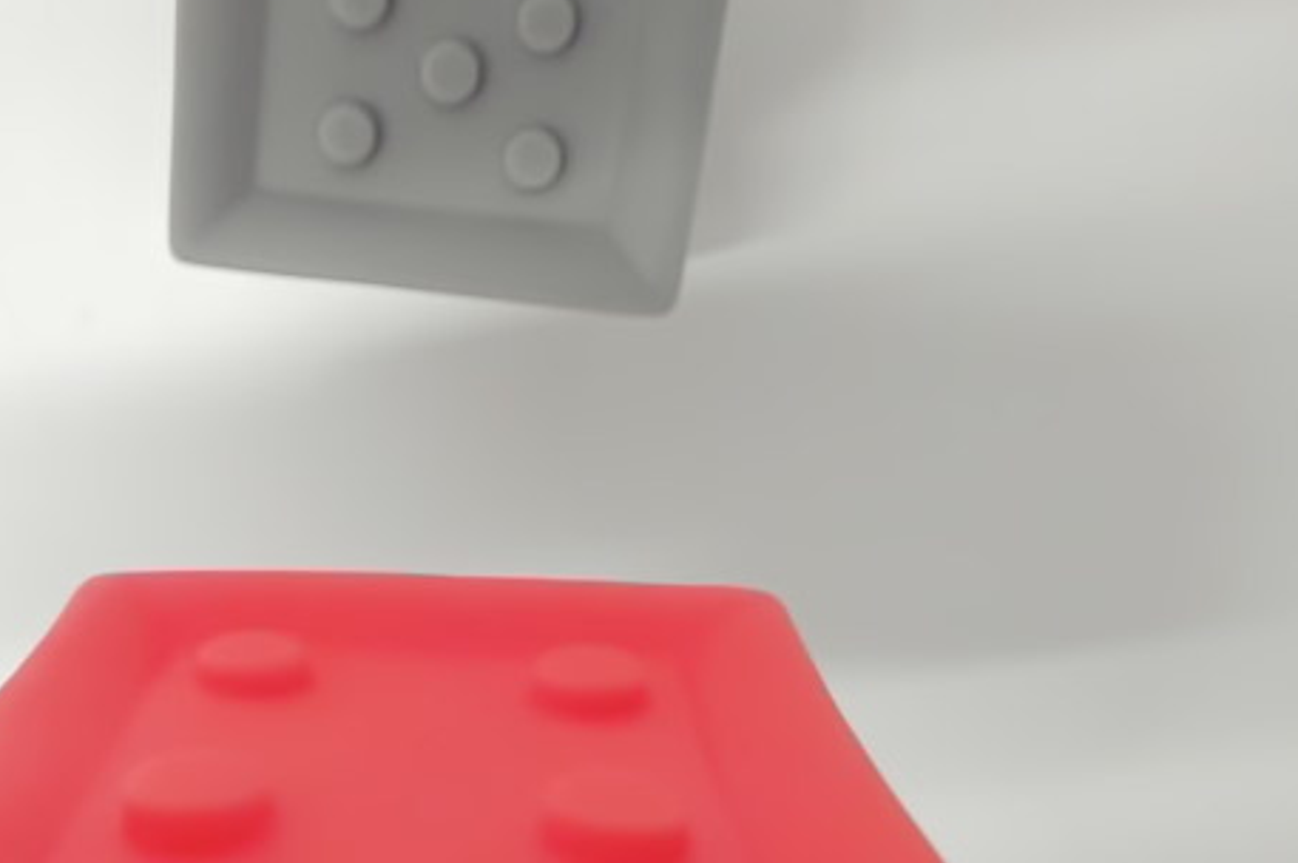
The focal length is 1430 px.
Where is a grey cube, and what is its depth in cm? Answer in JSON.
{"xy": [418, 109], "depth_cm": 15.0}
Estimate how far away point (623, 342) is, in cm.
21.0
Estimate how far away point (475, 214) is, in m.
0.154
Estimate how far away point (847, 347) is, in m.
0.210
